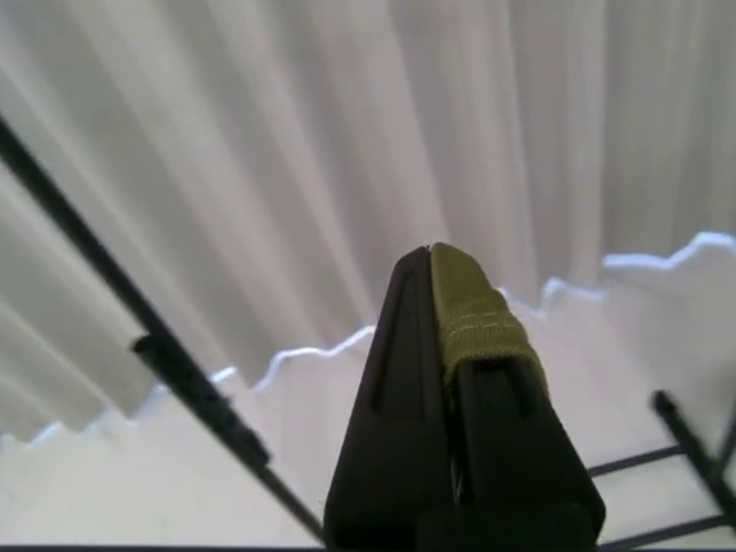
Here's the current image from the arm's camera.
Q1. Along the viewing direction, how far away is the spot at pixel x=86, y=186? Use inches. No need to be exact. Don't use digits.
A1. forty-two inches

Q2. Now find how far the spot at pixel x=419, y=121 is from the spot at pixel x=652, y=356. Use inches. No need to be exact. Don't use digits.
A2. thirty-one inches

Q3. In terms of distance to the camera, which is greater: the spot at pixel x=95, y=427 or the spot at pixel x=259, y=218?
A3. the spot at pixel x=95, y=427

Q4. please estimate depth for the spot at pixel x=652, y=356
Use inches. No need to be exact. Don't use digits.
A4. forty-six inches

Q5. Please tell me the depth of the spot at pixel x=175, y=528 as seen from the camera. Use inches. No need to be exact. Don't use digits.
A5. forty-seven inches

